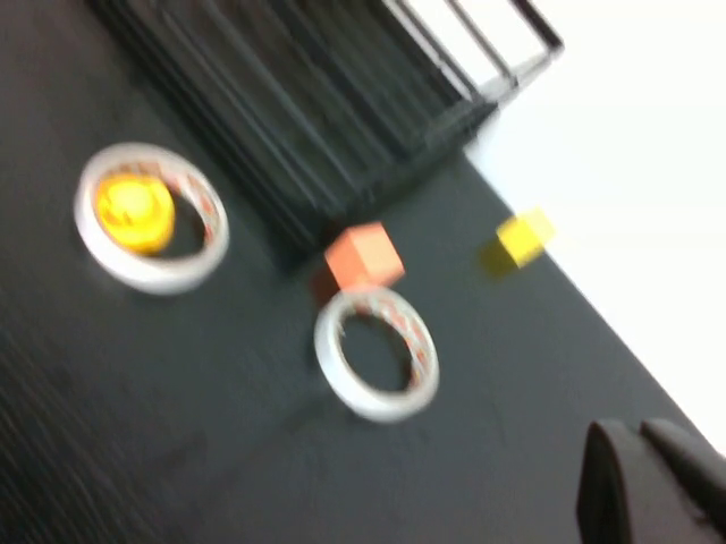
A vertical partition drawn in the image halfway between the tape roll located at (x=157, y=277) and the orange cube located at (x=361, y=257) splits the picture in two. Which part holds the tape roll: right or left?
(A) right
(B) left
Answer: (B) left
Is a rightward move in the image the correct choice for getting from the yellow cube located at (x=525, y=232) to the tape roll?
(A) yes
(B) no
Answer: (B) no
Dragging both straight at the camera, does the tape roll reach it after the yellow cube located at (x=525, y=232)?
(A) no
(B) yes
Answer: (A) no
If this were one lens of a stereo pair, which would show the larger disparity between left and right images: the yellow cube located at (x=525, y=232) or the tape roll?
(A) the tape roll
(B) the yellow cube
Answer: (A) the tape roll
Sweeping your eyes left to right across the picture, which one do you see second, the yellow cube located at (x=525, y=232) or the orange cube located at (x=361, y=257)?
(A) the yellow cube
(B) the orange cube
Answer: (A) the yellow cube
